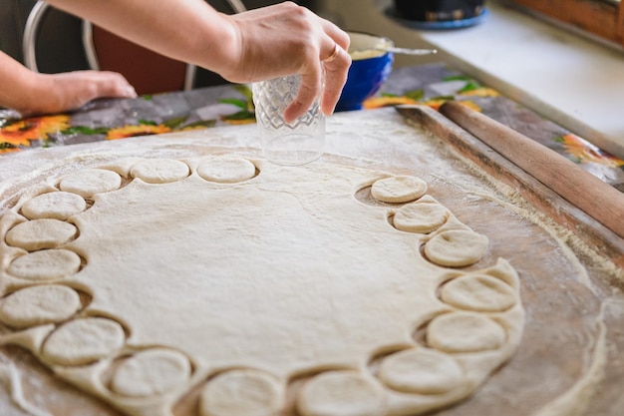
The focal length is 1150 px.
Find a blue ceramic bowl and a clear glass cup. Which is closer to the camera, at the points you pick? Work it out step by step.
Blue ceramic bowl: at (365, 70), depth ≈ 131.0 cm
Clear glass cup: at (282, 132), depth ≈ 118.8 cm
Depths: 118.8 < 131.0
Closer: clear glass cup
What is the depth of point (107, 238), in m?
1.077
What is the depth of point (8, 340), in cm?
96.2
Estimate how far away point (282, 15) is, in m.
1.071
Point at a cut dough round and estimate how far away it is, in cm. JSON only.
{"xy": [421, 372], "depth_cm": 91.9}
